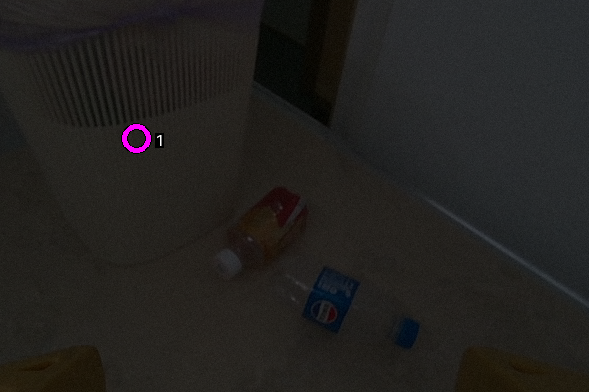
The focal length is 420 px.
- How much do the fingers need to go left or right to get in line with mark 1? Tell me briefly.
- It comes to 0.120 metres left.
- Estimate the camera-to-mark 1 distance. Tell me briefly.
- 0.344 metres.
